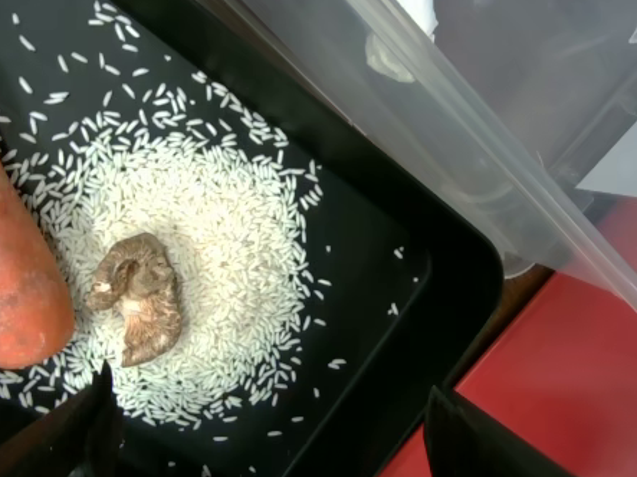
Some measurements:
1. The spot at pixel (600, 397) vs the spot at pixel (233, 253), which is nearer the lens? Format: JSON
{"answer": "spot at pixel (233, 253)"}
2. distance camera the spot at pixel (114, 213)
In centimetres, please. Format: JSON
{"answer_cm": 18.7}
3. Can you measure the spot at pixel (233, 253) to the spot at pixel (36, 219), in centimetres? Format: JSON
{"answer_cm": 8.2}
4. How far apart, point to point, are the spot at pixel (237, 163) and the spot at pixel (600, 397), in centimetres? Format: JSON
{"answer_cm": 24.5}
5. How far into the scene is the spot at pixel (308, 358), counting from the camera, in centimetres? Format: JSON
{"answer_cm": 22.3}
